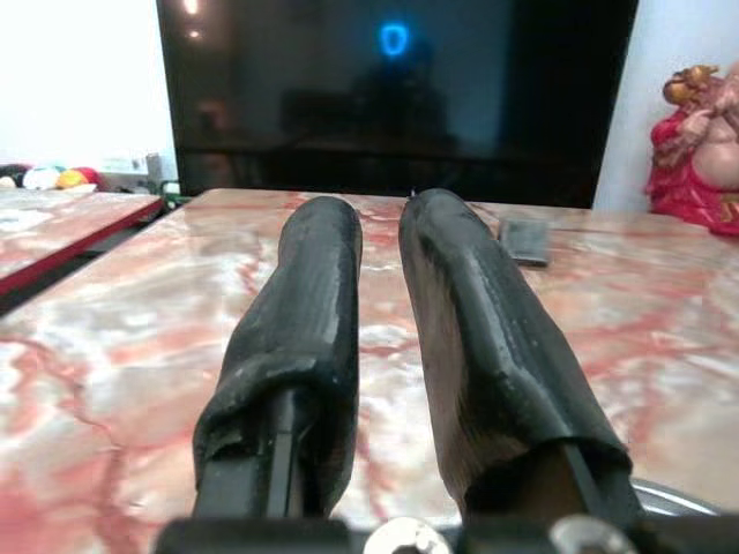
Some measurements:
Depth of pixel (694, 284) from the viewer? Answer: 553 mm
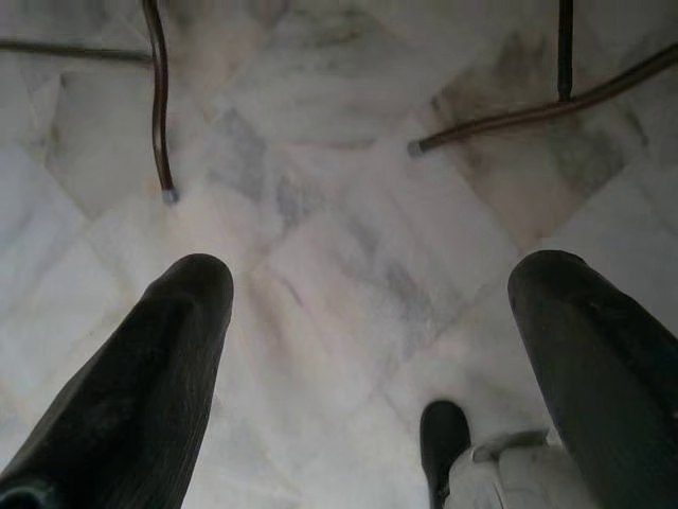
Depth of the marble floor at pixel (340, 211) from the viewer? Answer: 698 mm
